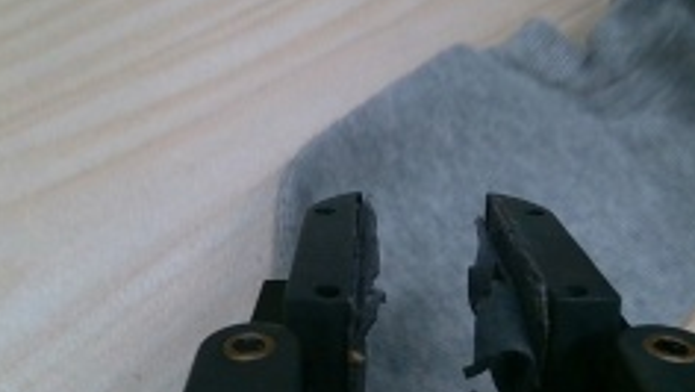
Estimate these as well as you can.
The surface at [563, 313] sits 0.070 meters from the camera.
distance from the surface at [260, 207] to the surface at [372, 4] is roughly 0.069 meters
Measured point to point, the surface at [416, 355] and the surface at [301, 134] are 0.063 meters apart.
